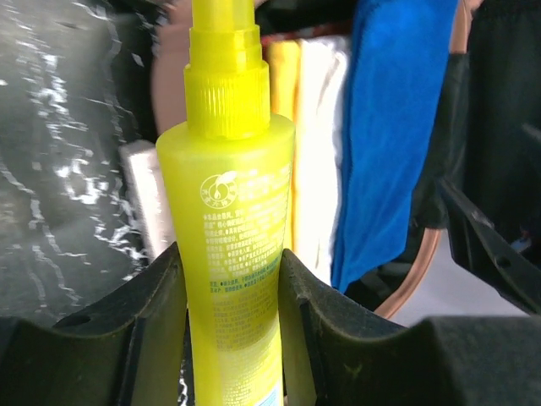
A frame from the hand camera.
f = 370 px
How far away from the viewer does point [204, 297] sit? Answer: 122 millimeters.
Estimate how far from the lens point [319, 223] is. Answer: 356 millimeters.
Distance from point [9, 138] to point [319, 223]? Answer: 265 millimeters.
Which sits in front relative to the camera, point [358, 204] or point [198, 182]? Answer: Point [198, 182].
